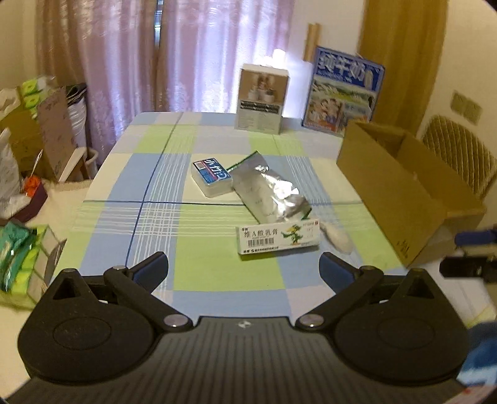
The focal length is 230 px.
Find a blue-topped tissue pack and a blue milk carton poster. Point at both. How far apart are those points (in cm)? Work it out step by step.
Blue-topped tissue pack: pixel (211, 177), depth ~ 41.7 cm
Blue milk carton poster: pixel (345, 83), depth ~ 60.8 cm
Difference across the image ~ 48.9 cm
Depth difference = 60.8 - 41.7 = 19.1 cm
Total distance = sqrt(difference across the image**2 + depth difference**2) = sqrt(48.9**2 + 19.1**2) = 52.5 cm
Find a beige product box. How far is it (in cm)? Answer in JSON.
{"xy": [263, 86], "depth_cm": 56.9}
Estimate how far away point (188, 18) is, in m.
1.073
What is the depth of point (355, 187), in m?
0.488
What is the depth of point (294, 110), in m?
1.291
